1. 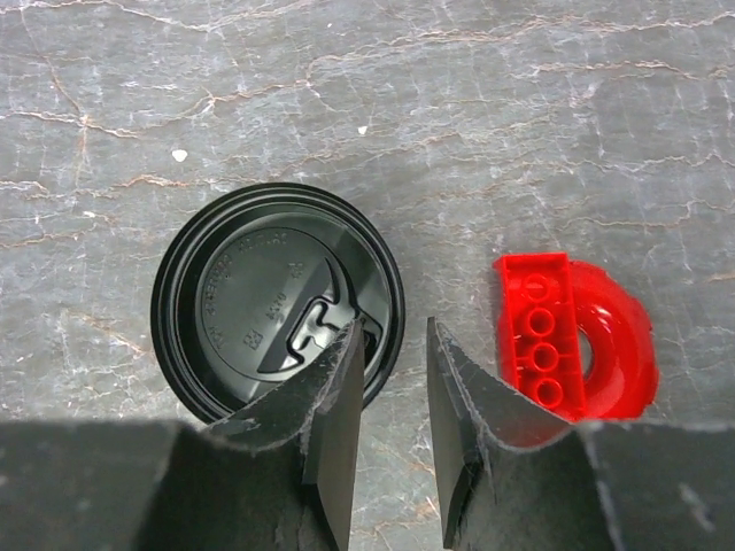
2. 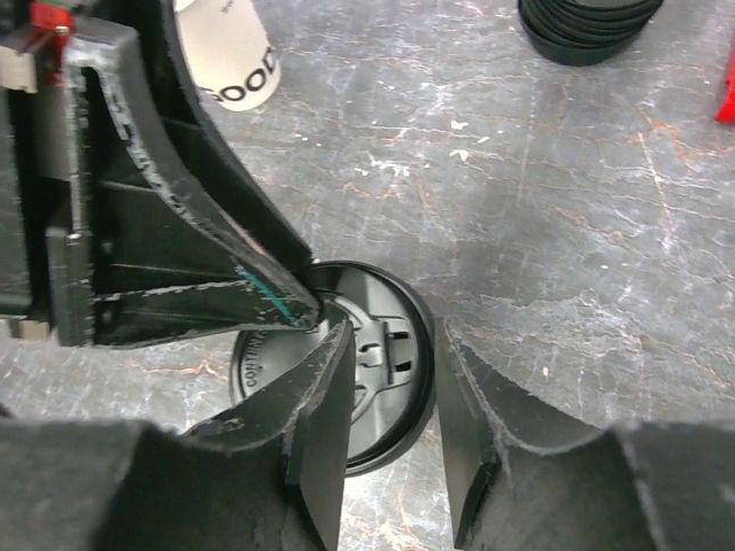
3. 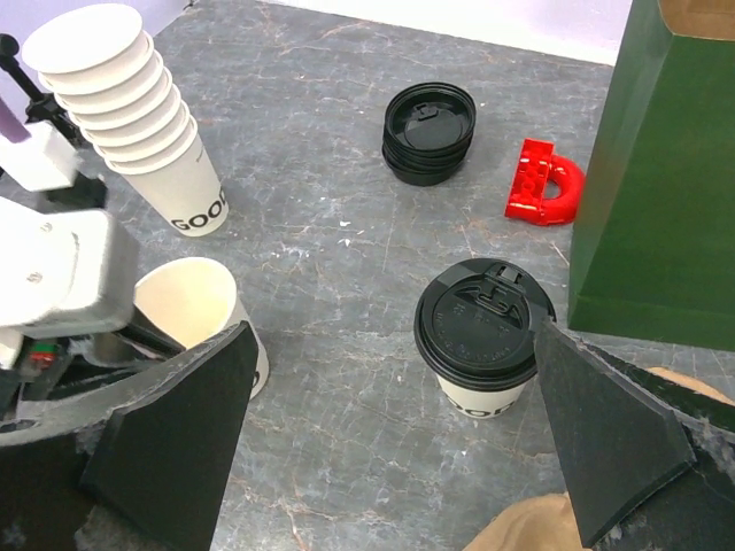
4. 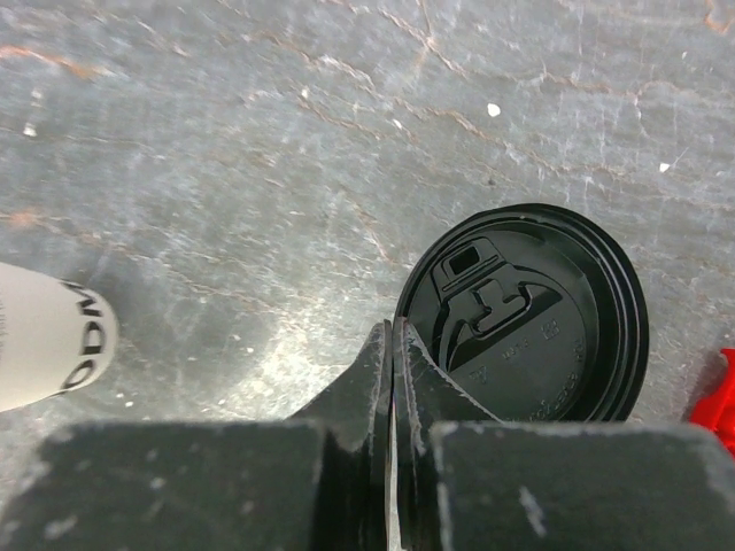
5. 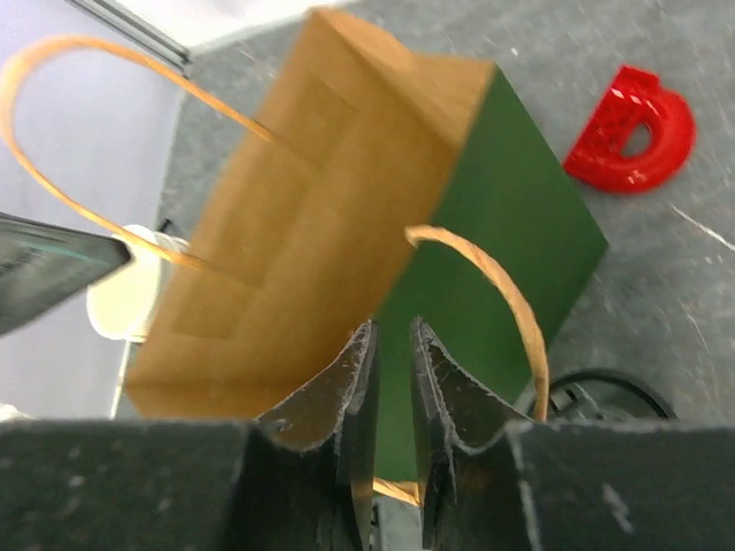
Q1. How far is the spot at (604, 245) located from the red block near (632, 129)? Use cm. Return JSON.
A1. {"result_cm": 9.9}

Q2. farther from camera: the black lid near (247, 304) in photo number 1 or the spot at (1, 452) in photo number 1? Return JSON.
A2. {"result": "black lid near (247, 304) in photo number 1"}

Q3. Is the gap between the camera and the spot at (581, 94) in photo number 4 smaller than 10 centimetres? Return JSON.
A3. {"result": false}

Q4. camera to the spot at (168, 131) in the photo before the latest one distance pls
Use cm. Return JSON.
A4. {"result_cm": 31.0}

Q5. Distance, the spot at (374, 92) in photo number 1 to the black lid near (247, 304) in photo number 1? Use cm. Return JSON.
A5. {"result_cm": 14.9}

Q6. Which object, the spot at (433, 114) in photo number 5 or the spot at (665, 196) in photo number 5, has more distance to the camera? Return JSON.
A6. {"result": "spot at (665, 196) in photo number 5"}

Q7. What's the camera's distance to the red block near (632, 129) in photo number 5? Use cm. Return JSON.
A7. {"result_cm": 38.8}

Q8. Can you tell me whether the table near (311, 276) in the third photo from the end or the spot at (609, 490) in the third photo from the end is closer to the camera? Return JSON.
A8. {"result": "spot at (609, 490) in the third photo from the end"}

